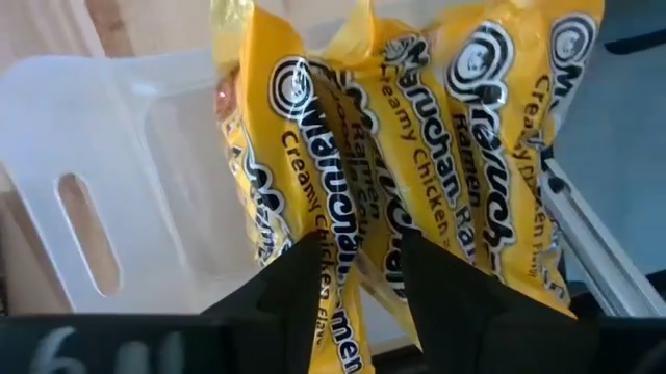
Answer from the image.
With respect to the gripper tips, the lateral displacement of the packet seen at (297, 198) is 2.2 centimeters left.
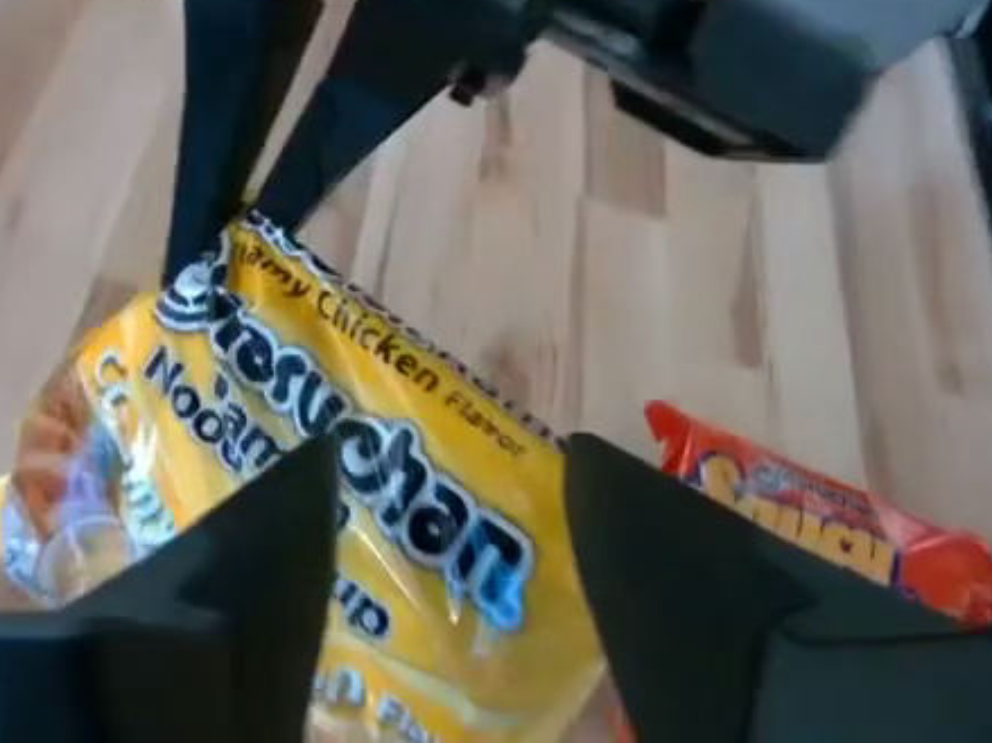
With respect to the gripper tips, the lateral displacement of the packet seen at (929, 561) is 16.8 centimeters right.
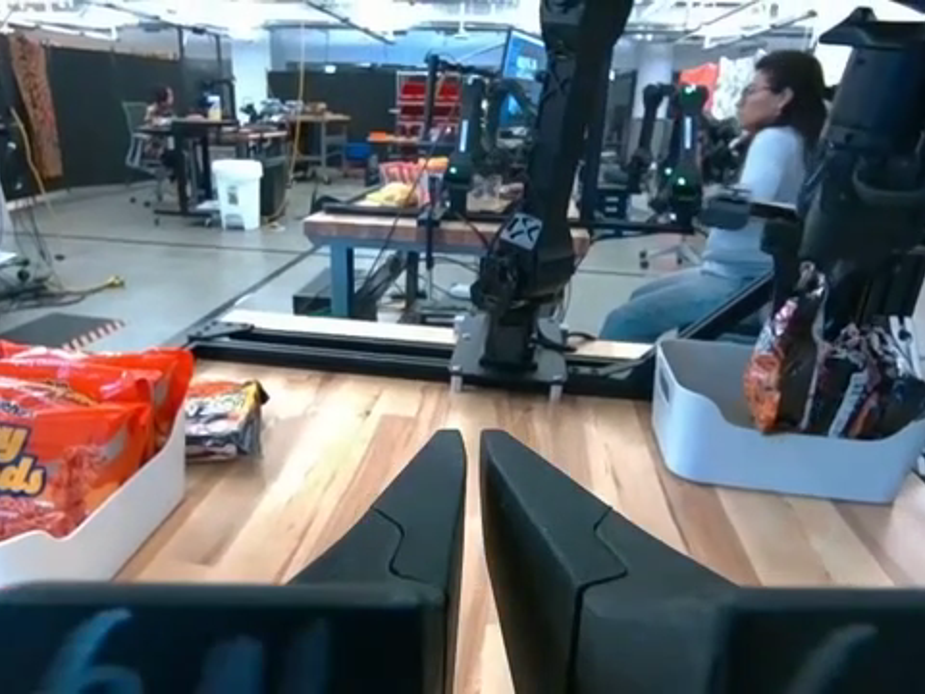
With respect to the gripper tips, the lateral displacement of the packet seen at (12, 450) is 25.2 centimeters left.
